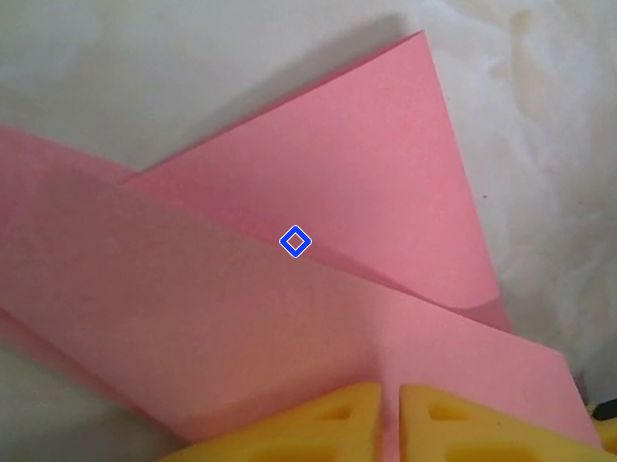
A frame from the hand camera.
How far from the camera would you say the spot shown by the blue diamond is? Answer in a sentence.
The depth is 8.4 cm.

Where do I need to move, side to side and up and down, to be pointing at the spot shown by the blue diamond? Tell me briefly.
1.4 cm to the left and 3.0 cm up, roughly.

